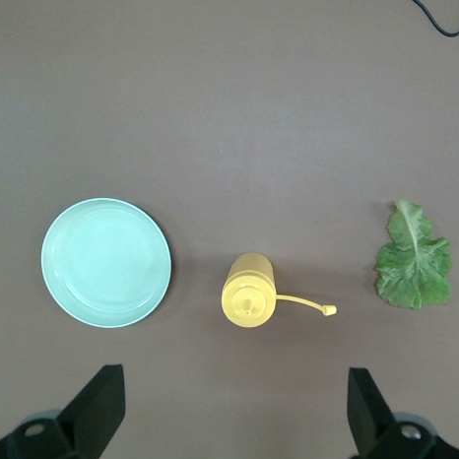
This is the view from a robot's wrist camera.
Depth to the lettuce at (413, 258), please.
0.569 metres, roughly.
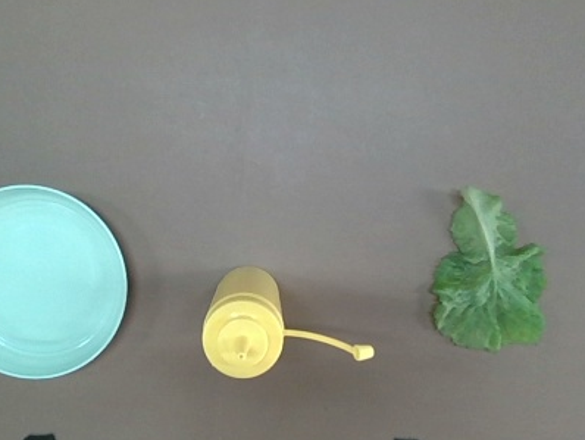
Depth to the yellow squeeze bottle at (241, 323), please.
0.424 metres, roughly.
